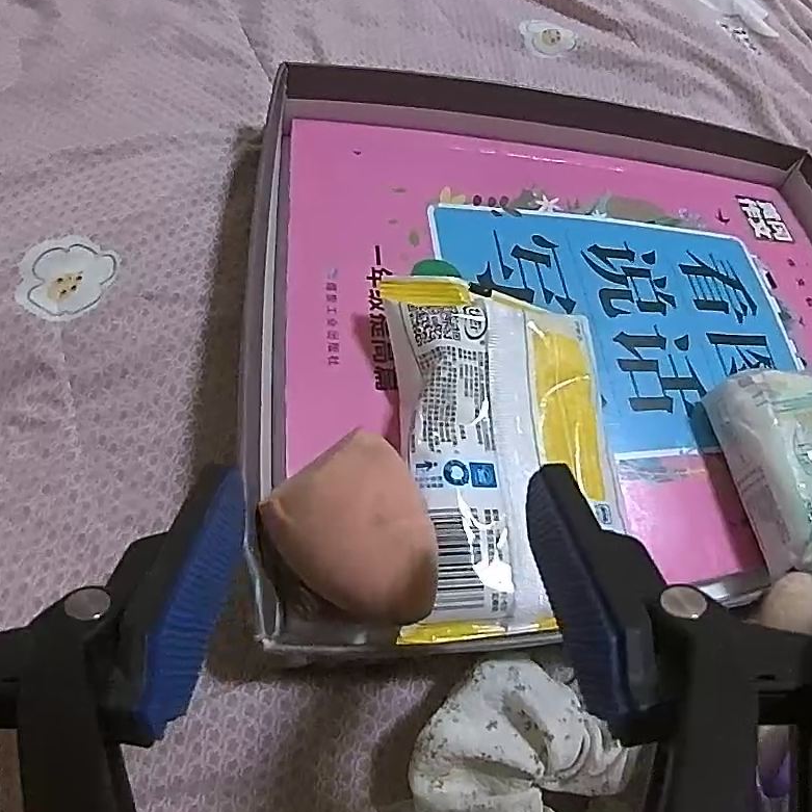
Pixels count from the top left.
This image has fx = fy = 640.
Question: open gripper how much for the pink sponge?
Answer: 3.5 cm

Question: Looking at this photo, what's the depth of the pink sponge?
Answer: 14.2 cm

